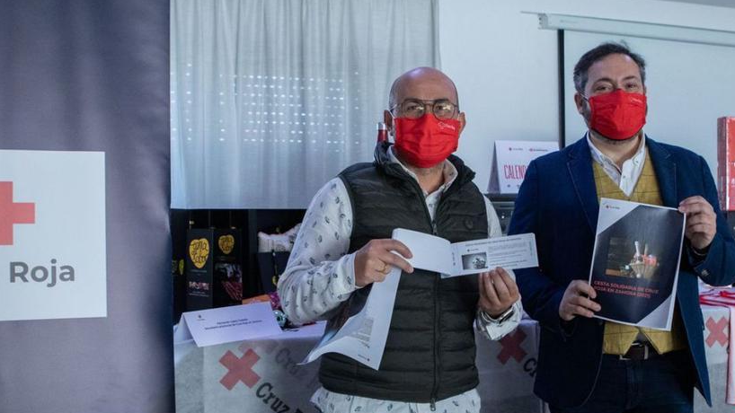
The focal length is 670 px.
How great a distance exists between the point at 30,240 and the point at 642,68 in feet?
4.64

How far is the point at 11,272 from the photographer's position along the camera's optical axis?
1.05 m

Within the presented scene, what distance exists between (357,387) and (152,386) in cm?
38

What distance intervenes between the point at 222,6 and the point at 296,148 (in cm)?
101

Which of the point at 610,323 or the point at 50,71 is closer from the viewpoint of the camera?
the point at 50,71

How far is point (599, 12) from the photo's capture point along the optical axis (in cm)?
510

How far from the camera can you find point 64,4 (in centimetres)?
109

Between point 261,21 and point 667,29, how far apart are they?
3095 mm

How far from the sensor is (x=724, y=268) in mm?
1542

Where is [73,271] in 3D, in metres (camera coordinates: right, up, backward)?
(-0.45, -0.10, -1.07)

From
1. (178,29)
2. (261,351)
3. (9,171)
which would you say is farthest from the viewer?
(178,29)

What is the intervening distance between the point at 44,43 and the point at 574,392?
1.27 metres

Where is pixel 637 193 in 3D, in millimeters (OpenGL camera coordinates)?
(673, 33, -1611)

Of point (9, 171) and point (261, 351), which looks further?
point (261, 351)

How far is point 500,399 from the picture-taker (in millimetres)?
2149

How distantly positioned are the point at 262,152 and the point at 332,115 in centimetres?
53

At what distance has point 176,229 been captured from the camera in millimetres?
2605

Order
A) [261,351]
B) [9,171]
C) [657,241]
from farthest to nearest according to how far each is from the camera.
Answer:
1. [261,351]
2. [657,241]
3. [9,171]

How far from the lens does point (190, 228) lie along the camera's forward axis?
2561mm

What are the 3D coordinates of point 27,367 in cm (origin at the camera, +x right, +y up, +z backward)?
(-52, -25, -106)

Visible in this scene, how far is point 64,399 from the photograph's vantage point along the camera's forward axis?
1062 mm

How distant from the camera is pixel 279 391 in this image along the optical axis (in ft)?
6.68

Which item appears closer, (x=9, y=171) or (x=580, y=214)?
(x=9, y=171)
